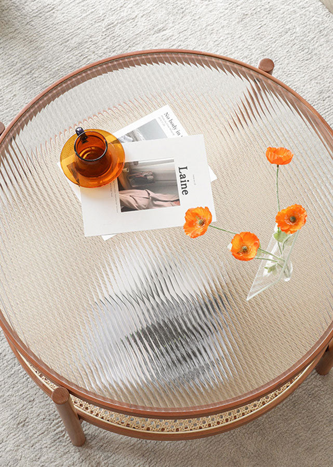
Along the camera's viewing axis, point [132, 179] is 1.7m out.
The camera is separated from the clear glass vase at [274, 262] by 1.6m.
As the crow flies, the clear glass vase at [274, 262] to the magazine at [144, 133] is 0.4m.
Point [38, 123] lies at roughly 1.8m from the camera.
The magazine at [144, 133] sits 1.7m from the camera.
